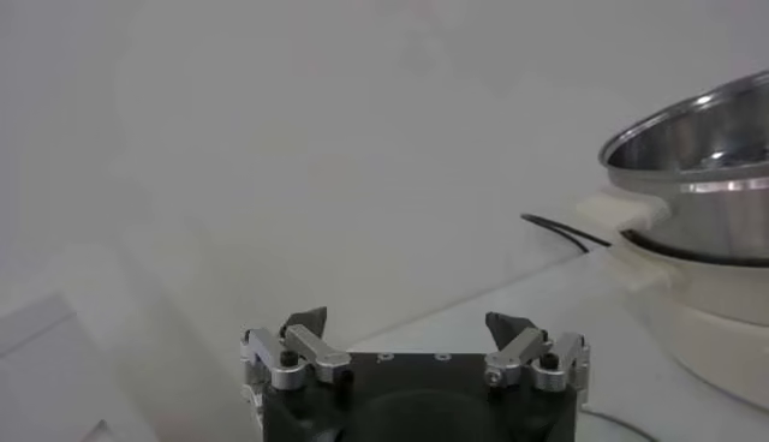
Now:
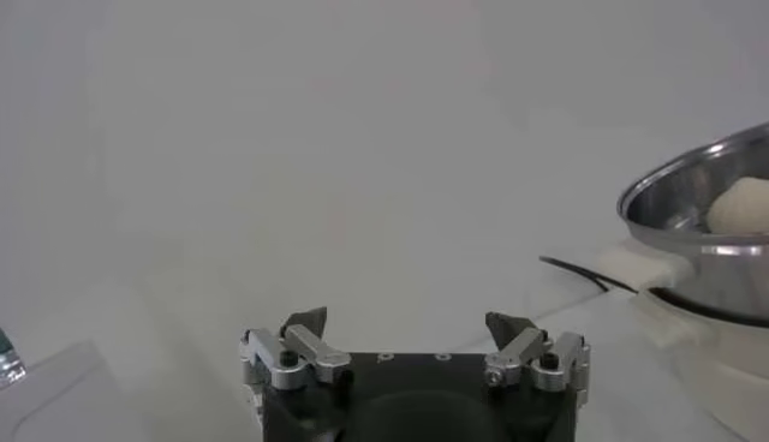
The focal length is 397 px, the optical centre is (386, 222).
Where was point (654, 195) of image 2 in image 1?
[637, 148]
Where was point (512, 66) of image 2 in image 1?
[500, 15]
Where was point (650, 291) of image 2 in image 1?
[624, 235]
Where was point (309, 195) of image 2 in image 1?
[287, 146]
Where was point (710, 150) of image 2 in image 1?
[698, 102]
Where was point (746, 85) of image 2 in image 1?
[738, 43]
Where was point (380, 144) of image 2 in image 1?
[361, 95]
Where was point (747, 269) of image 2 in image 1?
[725, 206]
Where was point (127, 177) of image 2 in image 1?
[95, 123]
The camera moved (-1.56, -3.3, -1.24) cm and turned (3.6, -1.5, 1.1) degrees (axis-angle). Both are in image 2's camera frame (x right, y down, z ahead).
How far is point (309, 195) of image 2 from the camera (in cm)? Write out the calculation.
Match in image 1: (287, 146)
Lens distortion: small
With the camera's turn undone = (287, 146) rotated by (-3.6, 1.5, -1.1) degrees = (298, 174)
Disparity in y = 174 - 195 = -21 px
Pixels from centre = 174 - 222 = -48 px
Depth = (focal length * move down - pixels from centre * move ahead) / disparity = (397 * (-3.3) - (-48) * (-1.24)) / (-21) = (-1310.1 - 59.52) / (-21) = -1369.62 / (-21) = 65.2 cm
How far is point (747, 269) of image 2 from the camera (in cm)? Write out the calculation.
Match in image 1: (725, 206)
Lens distortion: small
With the camera's turn undone = (725, 206) rotated by (-3.6, 1.5, -1.1) degrees = (743, 224)
Disparity in y = 224 - 269 = -45 px
Pixels from centre = 224 - 222 = 2 px
Depth = (focal length * move down - pixels from centre * move ahead) / disparity = (397 * (-3.3) - 2 * (-1.24)) / (-45) = (-1310.1 - (-2.48)) / (-45) = -1307.62 / (-45) = 29.1 cm
